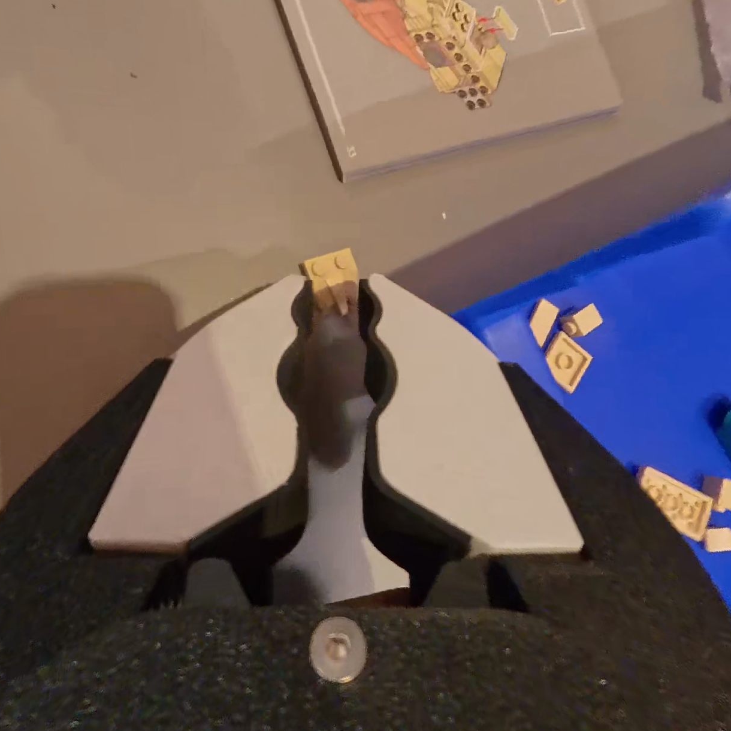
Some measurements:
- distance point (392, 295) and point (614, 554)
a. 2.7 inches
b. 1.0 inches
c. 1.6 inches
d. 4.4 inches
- a
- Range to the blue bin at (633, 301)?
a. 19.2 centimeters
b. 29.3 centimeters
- a
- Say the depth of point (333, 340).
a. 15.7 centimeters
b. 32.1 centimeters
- a
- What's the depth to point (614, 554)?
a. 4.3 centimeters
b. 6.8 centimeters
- b
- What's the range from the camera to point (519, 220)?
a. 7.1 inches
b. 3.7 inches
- a
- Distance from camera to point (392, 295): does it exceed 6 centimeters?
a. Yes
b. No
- a
